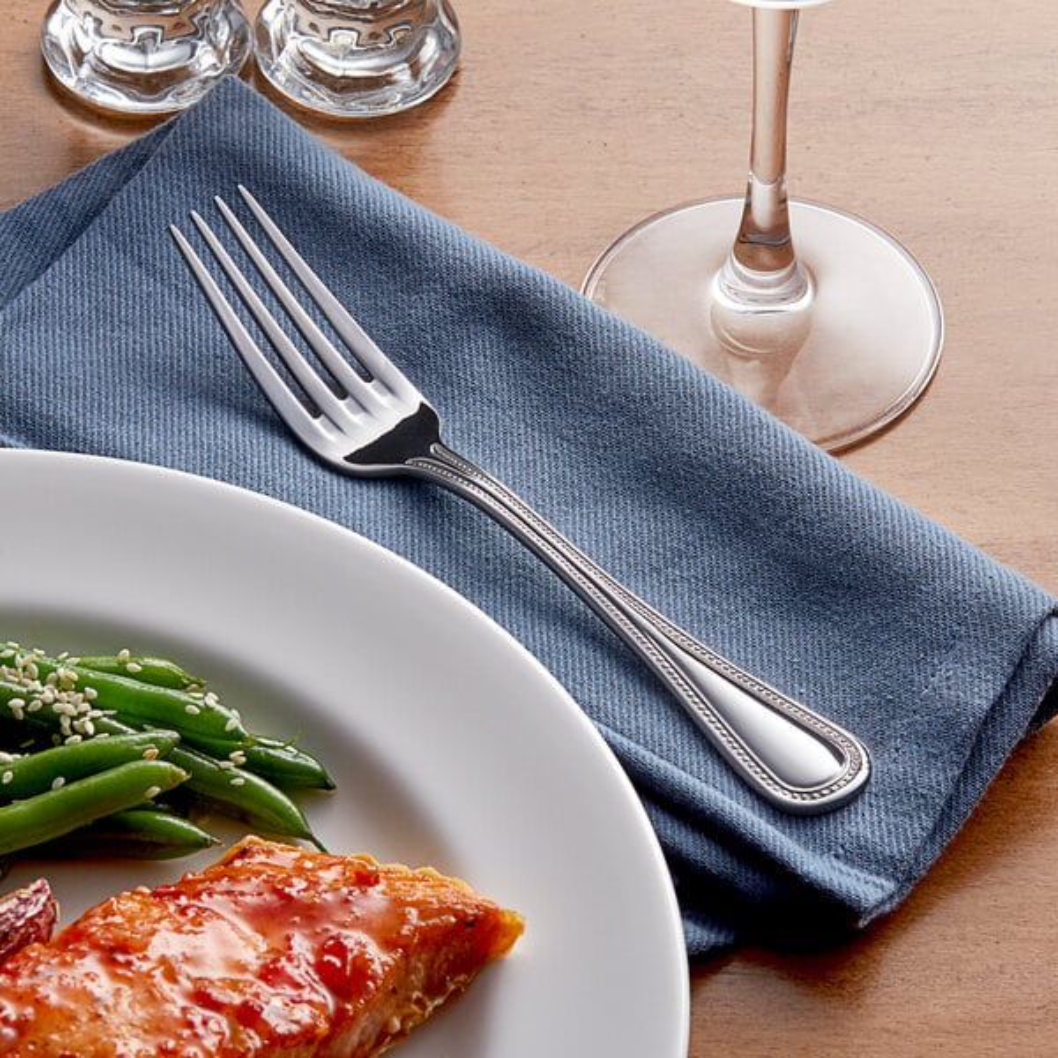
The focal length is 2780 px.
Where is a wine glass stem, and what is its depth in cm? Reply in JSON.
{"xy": [767, 170], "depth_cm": 56.7}
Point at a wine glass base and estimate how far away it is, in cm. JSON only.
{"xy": [840, 325], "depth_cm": 59.4}
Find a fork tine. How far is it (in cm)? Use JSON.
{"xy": [253, 351], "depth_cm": 55.8}
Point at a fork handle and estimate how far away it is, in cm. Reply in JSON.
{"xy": [685, 662], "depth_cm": 51.0}
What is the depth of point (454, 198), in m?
0.615
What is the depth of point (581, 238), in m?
0.610
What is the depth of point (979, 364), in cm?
57.9
